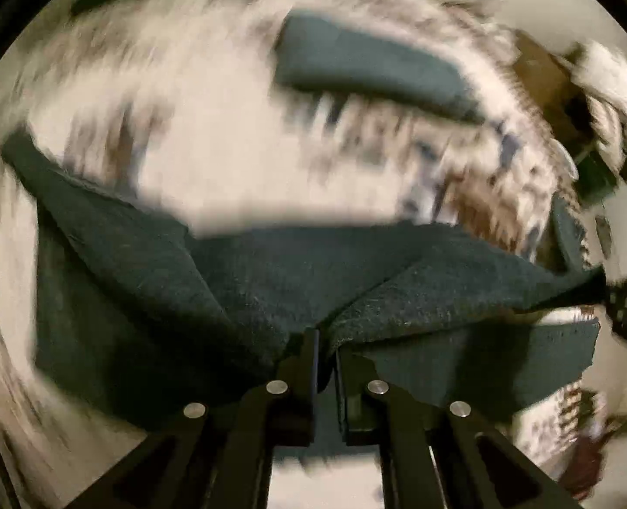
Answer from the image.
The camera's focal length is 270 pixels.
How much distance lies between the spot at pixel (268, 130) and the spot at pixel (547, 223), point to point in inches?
19.5
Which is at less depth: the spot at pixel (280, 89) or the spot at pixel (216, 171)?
spot at pixel (216, 171)
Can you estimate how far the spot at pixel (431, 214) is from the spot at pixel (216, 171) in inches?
10.2
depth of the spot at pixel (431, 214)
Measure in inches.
12.0
